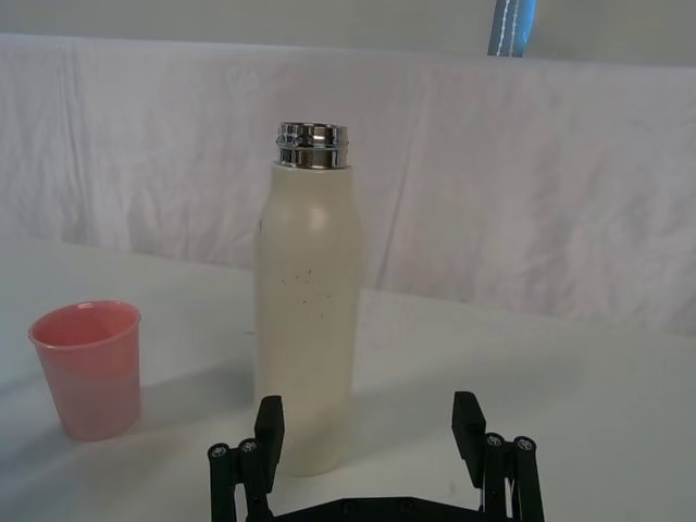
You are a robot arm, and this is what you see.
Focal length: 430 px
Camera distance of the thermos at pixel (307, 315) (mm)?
246 millimetres from the camera.
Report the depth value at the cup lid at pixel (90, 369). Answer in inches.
The depth is 11 inches.
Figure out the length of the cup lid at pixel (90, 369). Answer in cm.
Approximately 10 centimetres.
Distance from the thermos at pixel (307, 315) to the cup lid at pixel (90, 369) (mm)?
About 156 millimetres, straight-line.
